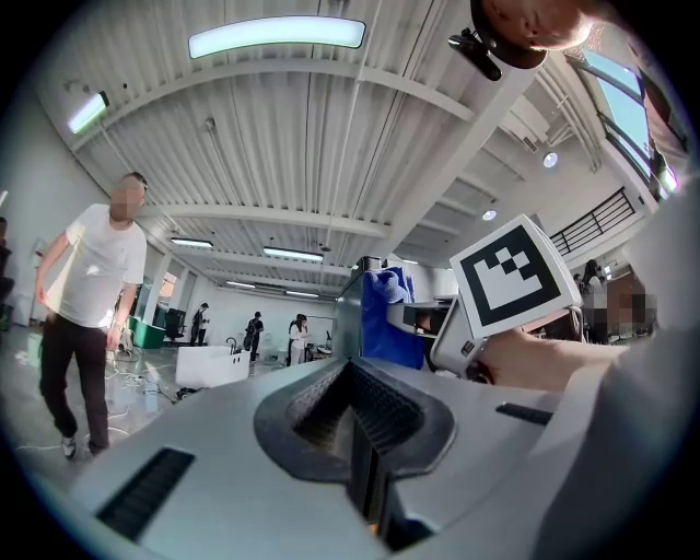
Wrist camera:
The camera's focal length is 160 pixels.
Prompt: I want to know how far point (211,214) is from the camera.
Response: 2.21 m

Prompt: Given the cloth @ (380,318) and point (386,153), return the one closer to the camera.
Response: The cloth @ (380,318)

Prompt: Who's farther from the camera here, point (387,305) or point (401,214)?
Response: Point (401,214)

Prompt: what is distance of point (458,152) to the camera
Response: 1.18 m

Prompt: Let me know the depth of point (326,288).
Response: 4.92 m

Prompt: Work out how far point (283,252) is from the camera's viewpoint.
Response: 2.98 m

